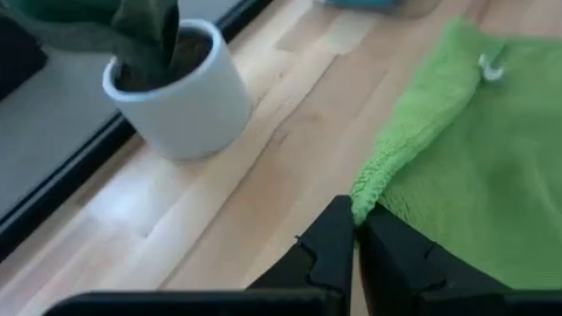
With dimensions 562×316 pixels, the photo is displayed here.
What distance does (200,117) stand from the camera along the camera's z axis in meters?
0.299

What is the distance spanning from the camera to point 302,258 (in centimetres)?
6.9

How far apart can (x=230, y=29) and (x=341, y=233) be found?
0.380 metres

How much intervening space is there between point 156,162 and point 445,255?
30.5cm

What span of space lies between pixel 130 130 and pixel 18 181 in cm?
178.3

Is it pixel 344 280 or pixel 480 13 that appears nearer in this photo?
pixel 344 280

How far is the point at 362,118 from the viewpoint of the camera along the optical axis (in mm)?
305

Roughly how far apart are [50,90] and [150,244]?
7.466 feet

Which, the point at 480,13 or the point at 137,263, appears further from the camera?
the point at 480,13

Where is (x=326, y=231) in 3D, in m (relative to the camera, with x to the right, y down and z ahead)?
(0.010, 0.016, 0.081)

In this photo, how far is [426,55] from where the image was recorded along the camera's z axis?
32.7cm

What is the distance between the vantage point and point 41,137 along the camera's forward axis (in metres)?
1.966

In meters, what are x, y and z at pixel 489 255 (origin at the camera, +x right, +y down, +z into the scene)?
(0.121, 0.057, 0.209)

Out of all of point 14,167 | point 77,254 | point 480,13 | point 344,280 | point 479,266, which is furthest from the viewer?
point 14,167

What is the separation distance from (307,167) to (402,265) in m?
0.226

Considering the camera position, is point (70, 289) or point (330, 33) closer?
point (70, 289)

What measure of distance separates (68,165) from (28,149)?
1.896 metres

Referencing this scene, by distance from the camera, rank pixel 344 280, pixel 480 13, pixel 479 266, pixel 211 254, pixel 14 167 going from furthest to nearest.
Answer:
1. pixel 14 167
2. pixel 480 13
3. pixel 211 254
4. pixel 479 266
5. pixel 344 280

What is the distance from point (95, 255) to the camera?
0.297m

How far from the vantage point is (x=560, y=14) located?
1.022ft

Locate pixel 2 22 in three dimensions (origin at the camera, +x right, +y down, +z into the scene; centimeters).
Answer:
(-144.8, -71.1, 210.4)

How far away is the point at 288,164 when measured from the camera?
29.8 cm

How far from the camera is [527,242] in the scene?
0.207 m
